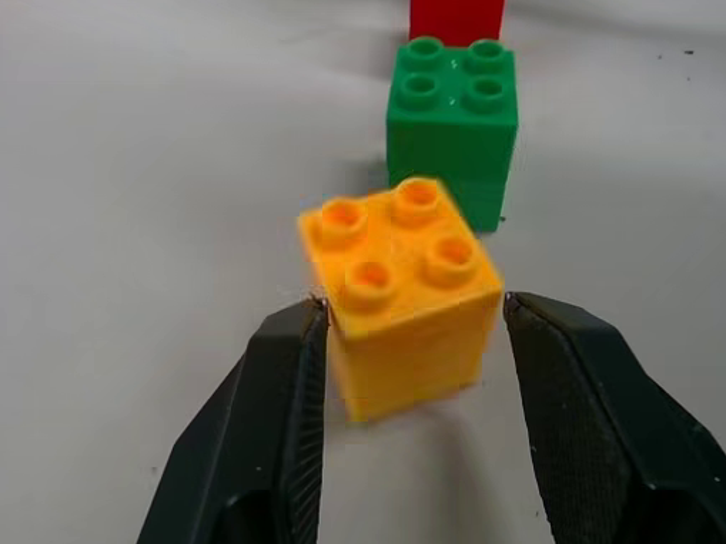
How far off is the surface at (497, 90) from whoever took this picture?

13.6 cm

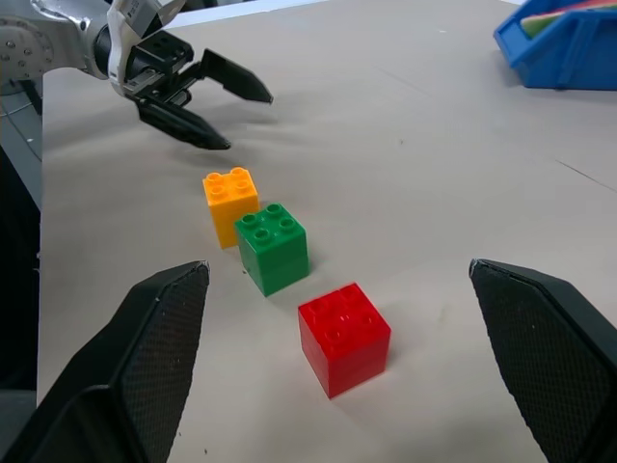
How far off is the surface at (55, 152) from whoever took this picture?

37.2 cm

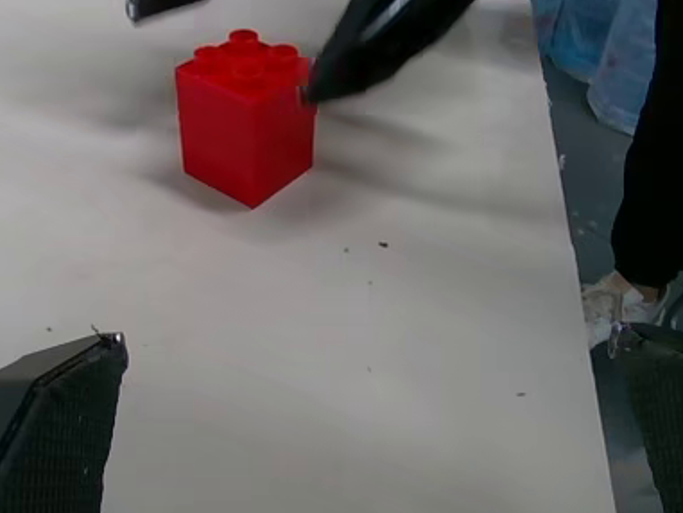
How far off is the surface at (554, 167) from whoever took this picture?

25.7 cm

